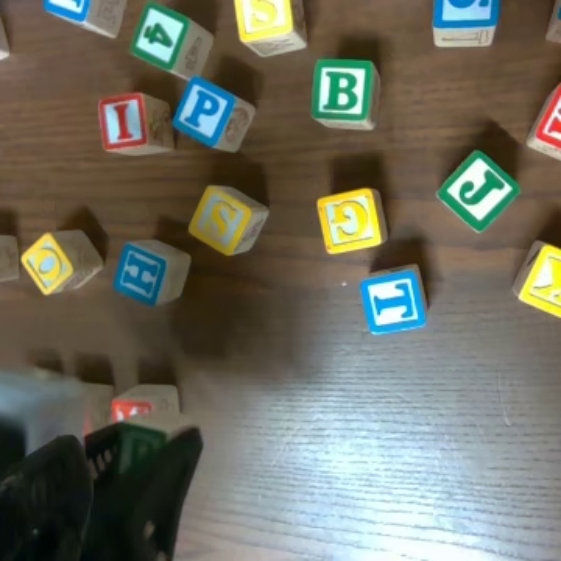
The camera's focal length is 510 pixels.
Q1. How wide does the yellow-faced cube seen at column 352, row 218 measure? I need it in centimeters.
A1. My estimate is 3.3 cm.

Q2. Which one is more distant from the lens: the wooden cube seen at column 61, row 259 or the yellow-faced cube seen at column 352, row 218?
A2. The more distant is the wooden cube.

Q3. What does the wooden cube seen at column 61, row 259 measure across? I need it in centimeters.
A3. I'd say 4.0 cm.

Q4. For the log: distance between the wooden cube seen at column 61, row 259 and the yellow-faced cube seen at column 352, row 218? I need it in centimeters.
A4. I get 18.4 cm.

